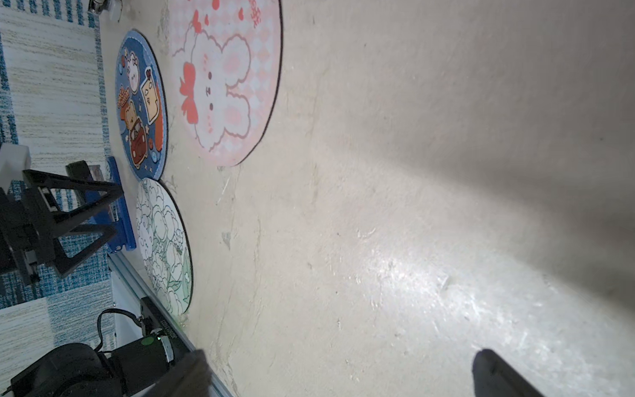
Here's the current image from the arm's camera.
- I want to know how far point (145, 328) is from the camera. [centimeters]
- ~48cm
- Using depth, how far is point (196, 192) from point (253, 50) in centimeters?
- ~16cm
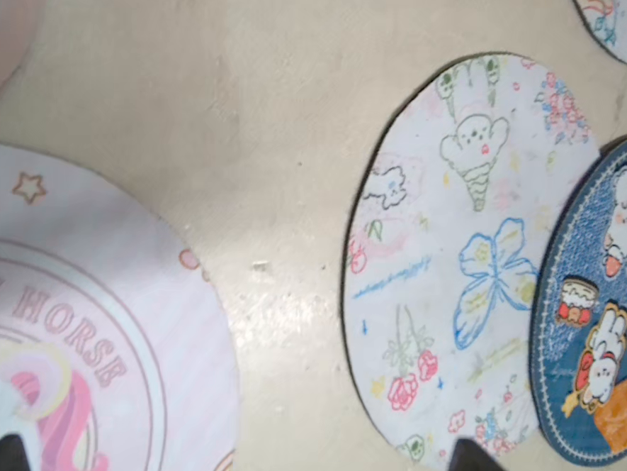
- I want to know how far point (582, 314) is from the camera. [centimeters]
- ~27cm
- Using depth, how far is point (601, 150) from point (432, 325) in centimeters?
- ~13cm
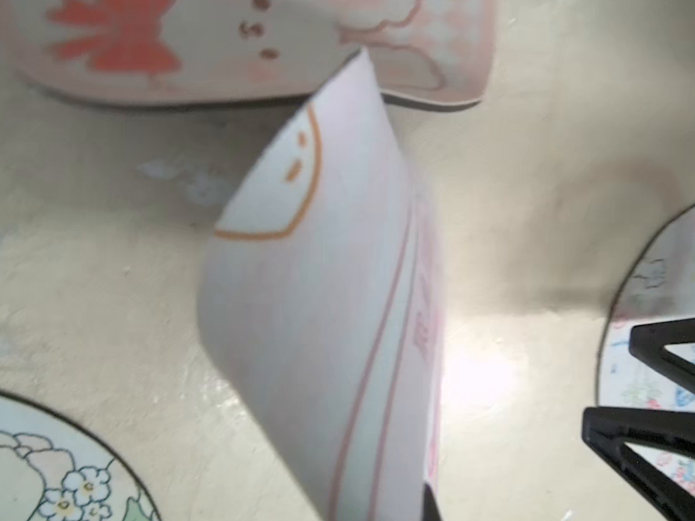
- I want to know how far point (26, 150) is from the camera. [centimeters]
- ~17cm
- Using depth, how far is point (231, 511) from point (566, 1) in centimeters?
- ~26cm
